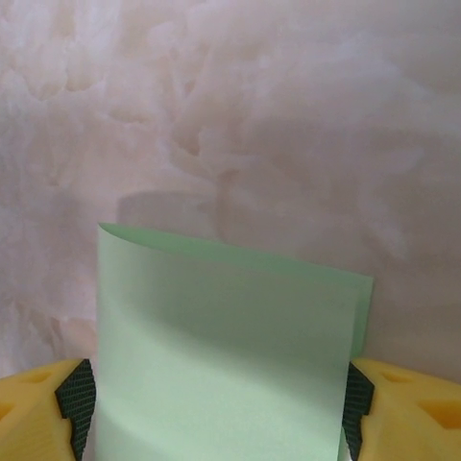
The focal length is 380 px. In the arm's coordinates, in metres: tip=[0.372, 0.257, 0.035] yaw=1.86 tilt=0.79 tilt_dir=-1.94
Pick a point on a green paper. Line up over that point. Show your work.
Green paper: at (228, 343)
Where the gripper would land: (251, 360)
Error right in the picture ≈ -0.007 m
Error up in the picture ≈ 0.004 m
Picture right, in the arm's axes = (cos(yaw), sin(yaw)) = (cos(1.86), sin(1.86)) = (-0.285, 0.958)
Picture up, in the arm's axes = (-sin(yaw), cos(yaw)) = (-0.958, -0.285)
Move = error right × picture right + error up × picture up = -0.007 × (-0.285, 0.958) + 0.004 × (-0.958, -0.285) = (-0.002, -0.008) m
Goal = tip + move = (0.372, 0.257) + (-0.002, -0.008) = (0.370, 0.249) m
Length of the move = √((-0.002)² + (-0.008)²) = 0.008 m
Lined up before moving (within 0.02 m)? 0.008 < 0.02, so yes
